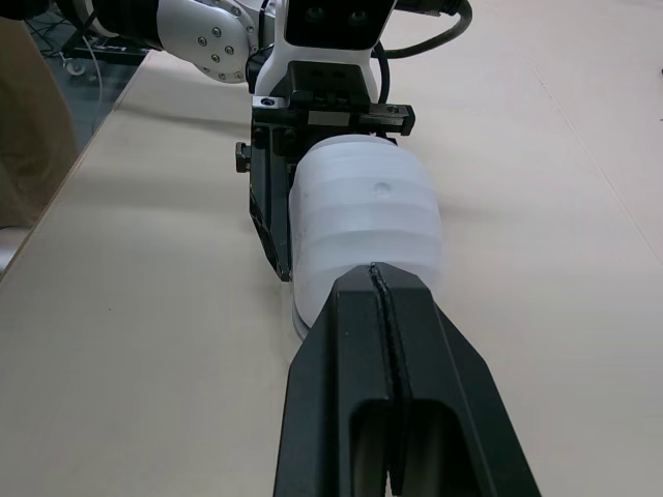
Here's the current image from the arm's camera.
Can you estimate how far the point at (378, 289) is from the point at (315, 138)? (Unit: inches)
4.7 inches
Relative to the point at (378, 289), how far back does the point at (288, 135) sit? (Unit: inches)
3.9 inches
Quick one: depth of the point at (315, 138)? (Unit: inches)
7.2 inches
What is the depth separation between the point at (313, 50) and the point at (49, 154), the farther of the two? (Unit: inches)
27.2 inches
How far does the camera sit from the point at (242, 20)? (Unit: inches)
9.5 inches
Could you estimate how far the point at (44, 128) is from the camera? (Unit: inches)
33.5 inches
